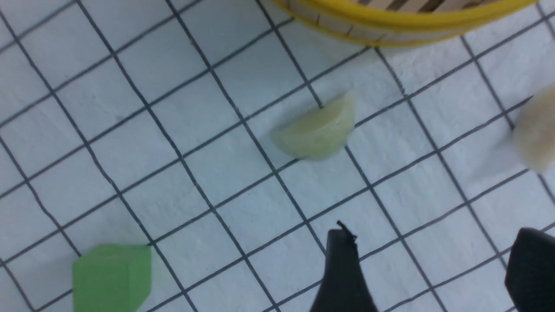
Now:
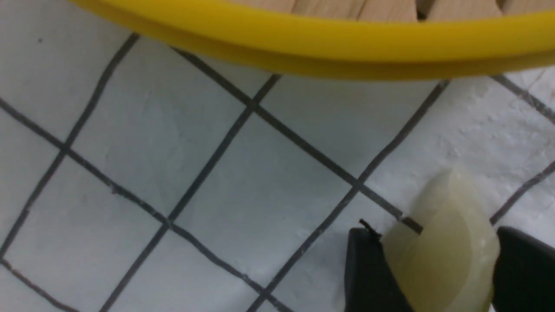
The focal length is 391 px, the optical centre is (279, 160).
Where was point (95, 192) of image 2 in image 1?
[177, 37]
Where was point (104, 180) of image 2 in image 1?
[185, 32]
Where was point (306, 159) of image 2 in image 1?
[287, 59]
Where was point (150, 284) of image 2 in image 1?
[185, 95]
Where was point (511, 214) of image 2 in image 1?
[369, 120]
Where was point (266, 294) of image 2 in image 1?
[242, 121]
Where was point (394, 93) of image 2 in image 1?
[337, 44]
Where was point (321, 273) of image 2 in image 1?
[273, 119]
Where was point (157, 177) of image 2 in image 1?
[212, 41]
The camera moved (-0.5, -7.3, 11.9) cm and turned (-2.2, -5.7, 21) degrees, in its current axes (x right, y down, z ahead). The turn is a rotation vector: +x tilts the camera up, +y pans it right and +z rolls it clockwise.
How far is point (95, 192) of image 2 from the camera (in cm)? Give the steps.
Same point in image 1: (177, 37)
Lens distortion: small
Without the rotation = (177, 37) rotated by (2.2, 5.7, -21) degrees = (177, 61)
Parallax in y = 61 - 192 = -131 px
Pixels from centre = 61 - 160 = -99 px
Depth = (focal length * move down - pixels from centre * move ahead) / parallax = (391 * (-7.3) - (-99) * 11.9) / (-131) = (-2854.3 - (-1178.1)) / (-131) = -1676.2 / (-131) = 12.8 cm
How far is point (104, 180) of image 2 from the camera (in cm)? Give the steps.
Same point in image 1: (185, 32)
Lens distortion: small
Without the rotation = (185, 32) rotated by (2.2, 5.7, -21) degrees = (182, 54)
Parallax in y = 54 - 180 = -126 px
Pixels from centre = 54 - 160 = -106 px
Depth = (focal length * move down - pixels from centre * move ahead) / parallax = (391 * (-7.3) - (-106) * 11.9) / (-126) = (-2854.3 - (-1261.4)) / (-126) = -1592.9 / (-126) = 12.6 cm
